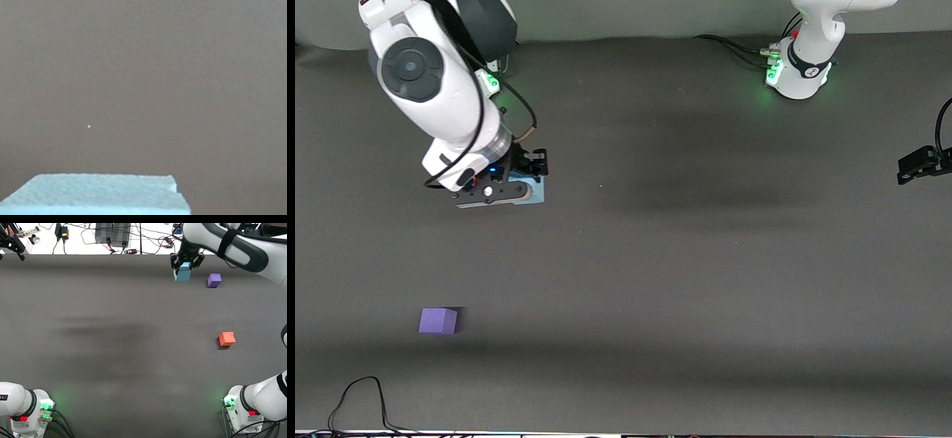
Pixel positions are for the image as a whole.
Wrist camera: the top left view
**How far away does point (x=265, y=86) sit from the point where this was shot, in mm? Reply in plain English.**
From the viewpoint of this photo, point (x=265, y=86) is 498 millimeters away.

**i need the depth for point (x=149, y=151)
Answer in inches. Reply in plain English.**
Point (x=149, y=151) has a depth from the camera of 20.0 inches.

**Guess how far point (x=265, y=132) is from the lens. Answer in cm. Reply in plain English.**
The camera sees point (x=265, y=132) at a depth of 50.7 centimeters.

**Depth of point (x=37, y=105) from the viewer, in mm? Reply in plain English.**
Measured from the camera, point (x=37, y=105) is 494 millimeters away.

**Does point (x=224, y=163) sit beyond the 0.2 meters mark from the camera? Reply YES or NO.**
YES

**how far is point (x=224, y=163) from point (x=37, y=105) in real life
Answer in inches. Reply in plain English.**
The distance of point (x=37, y=105) from point (x=224, y=163) is about 9.6 inches.

